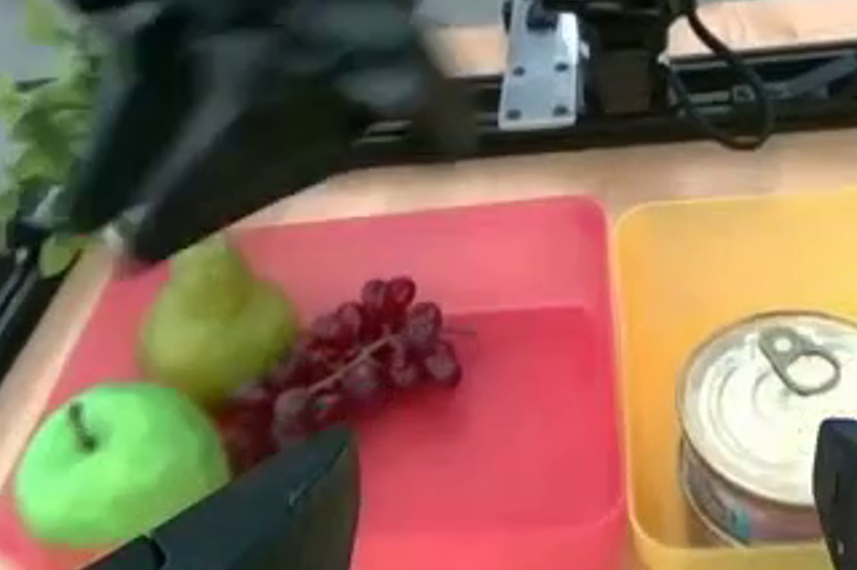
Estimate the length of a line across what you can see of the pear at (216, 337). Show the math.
Real size ≈ 6.6 cm
Opposite edges: (163, 285), (258, 379)
Size in the image = √((258 - 163)² + (379 - 285)²) = 134 px
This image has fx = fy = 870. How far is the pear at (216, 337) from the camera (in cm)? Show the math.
Distance = focal length × real size / size in the image = 870 × 6.6 / 134 = 42.9 cm
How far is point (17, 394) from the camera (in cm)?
48.6
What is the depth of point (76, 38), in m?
0.44
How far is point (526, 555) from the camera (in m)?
0.32
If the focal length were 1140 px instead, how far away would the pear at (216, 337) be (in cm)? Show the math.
Distance = focal length × real size / size in the image = 1140 × 6.6 / 134 = 56.1 cm
